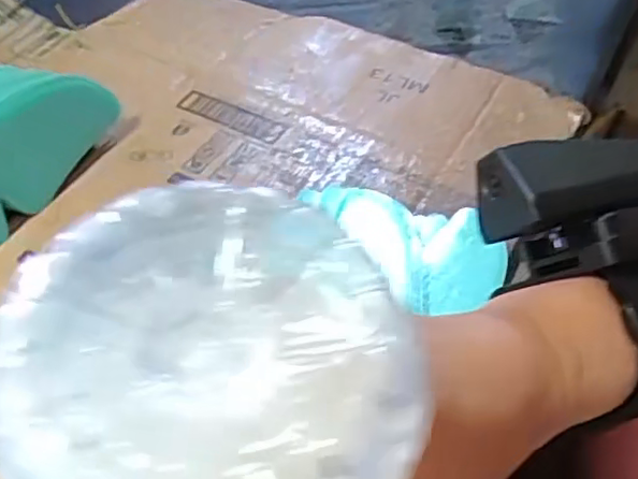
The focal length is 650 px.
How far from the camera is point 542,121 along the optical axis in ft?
1.704

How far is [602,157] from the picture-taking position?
229 millimetres

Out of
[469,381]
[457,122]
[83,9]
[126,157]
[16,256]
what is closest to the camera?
[469,381]

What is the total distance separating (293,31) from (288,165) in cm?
18.0

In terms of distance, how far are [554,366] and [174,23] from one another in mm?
521

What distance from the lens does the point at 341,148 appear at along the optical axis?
477mm

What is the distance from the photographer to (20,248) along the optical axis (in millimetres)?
389

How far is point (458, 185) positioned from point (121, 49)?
31.1cm

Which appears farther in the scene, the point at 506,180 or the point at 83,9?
the point at 83,9

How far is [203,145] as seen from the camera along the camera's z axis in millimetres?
472

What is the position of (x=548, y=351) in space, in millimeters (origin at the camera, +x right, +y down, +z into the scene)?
(68, 34, 203)

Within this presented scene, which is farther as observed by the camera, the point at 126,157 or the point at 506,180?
the point at 126,157

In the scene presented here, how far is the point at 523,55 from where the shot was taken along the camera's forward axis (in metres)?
0.608

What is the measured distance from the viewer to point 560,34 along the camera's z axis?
63.2 cm

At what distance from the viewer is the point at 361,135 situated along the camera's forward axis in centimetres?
48.7

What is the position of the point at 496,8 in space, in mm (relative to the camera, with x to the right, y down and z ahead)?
(167, -221, 665)

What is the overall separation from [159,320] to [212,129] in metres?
0.371

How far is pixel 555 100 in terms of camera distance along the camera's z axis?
1.784 ft

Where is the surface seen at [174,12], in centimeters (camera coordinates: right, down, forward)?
(-14.2, -22.1, 63.3)

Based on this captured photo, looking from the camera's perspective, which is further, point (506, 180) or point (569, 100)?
point (569, 100)

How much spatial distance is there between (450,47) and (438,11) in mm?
56

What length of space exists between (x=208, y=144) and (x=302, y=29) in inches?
7.00

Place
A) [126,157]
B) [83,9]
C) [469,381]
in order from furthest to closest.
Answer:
[83,9]
[126,157]
[469,381]
